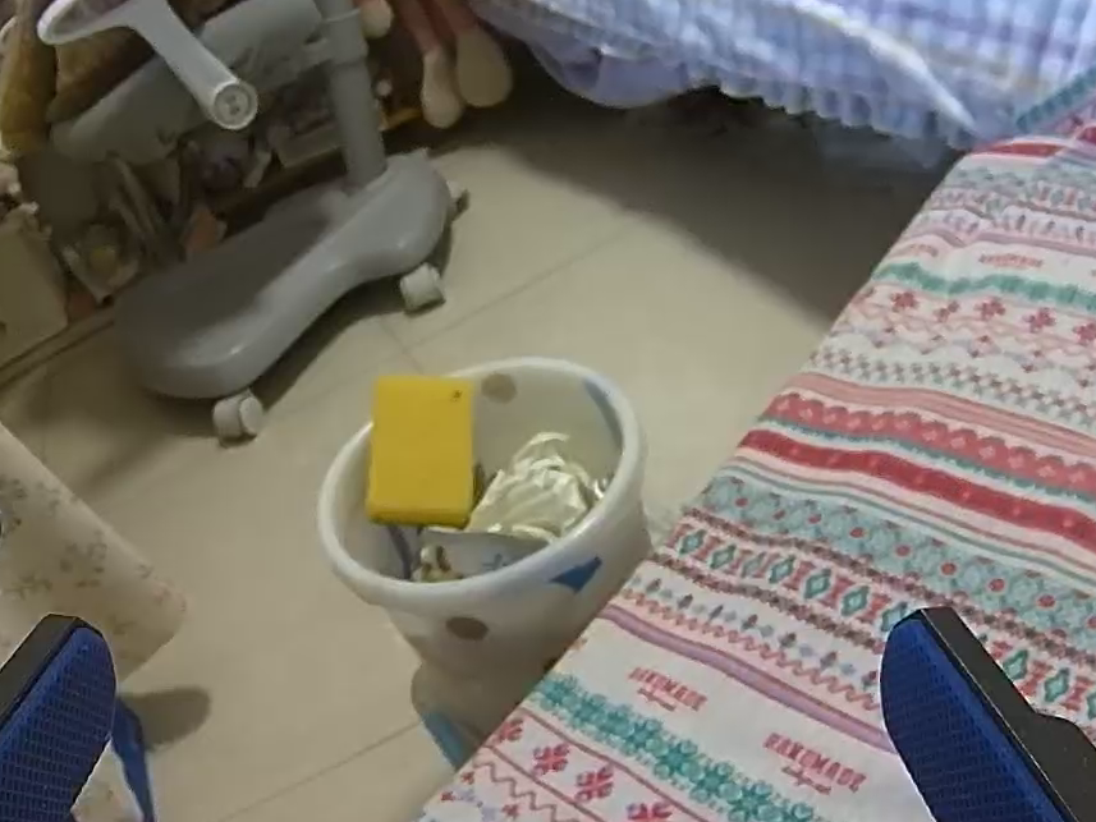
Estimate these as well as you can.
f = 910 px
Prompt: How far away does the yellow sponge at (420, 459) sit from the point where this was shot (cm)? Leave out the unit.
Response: 52.0

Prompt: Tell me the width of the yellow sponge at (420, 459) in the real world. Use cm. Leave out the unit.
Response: 6.0

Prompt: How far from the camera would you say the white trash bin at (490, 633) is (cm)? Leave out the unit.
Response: 44.9

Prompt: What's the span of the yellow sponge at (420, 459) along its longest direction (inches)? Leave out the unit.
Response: 3.5

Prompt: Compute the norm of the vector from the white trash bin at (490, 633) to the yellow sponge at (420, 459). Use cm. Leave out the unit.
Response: 11.5

